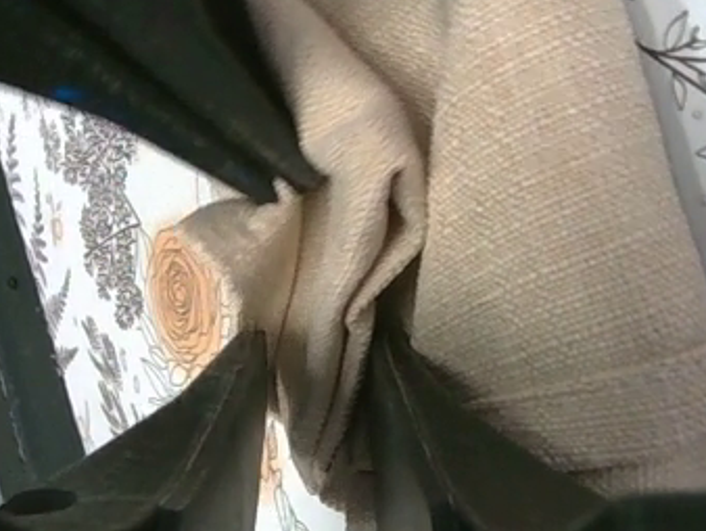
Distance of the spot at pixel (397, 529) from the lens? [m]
Approx. 0.107m
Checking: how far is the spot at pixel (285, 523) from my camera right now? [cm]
Approx. 19.8cm
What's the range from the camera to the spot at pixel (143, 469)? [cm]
Approx. 8.4cm
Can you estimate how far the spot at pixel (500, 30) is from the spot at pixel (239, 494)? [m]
Approx. 0.070m
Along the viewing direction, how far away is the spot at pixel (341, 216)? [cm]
Approx. 13.2cm
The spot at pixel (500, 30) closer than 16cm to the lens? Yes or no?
Yes
